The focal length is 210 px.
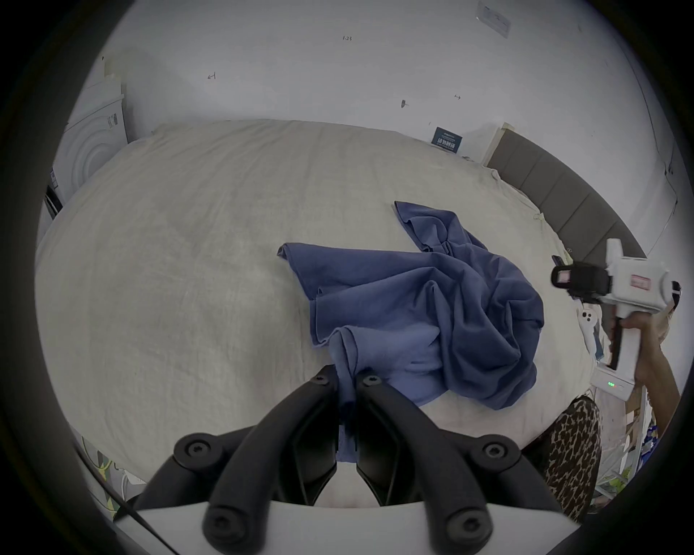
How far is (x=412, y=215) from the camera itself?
33.7 cm

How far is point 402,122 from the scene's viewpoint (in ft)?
2.734

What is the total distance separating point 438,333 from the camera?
18.2cm

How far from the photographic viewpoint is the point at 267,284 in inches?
8.47

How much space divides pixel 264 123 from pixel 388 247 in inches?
30.88

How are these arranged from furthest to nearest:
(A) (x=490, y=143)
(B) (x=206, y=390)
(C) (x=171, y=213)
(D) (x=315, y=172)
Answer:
(A) (x=490, y=143) > (D) (x=315, y=172) > (C) (x=171, y=213) > (B) (x=206, y=390)

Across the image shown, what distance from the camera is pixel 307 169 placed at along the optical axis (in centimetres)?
38.7

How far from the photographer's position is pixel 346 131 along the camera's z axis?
0.674 metres

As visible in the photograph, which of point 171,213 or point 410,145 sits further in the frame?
point 410,145

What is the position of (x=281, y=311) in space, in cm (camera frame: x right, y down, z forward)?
(-6.8, 3.4, 20.1)

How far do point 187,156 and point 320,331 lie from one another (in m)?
0.586

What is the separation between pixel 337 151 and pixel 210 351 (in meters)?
0.536

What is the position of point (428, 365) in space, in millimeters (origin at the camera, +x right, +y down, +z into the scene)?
(76, 83, 173)

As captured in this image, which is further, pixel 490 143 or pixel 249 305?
pixel 490 143

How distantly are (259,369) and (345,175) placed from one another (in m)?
0.387

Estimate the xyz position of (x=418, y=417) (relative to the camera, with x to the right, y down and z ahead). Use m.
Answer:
(0.026, 0.051, 0.061)

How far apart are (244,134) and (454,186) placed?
0.687 m

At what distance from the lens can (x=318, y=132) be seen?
1.995 ft

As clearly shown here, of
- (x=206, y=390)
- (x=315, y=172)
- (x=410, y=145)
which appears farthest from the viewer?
(x=410, y=145)

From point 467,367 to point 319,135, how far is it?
0.728 metres

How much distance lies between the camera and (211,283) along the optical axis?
0.199 meters

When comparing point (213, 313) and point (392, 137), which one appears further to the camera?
point (392, 137)

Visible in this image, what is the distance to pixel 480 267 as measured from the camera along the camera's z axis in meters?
0.242
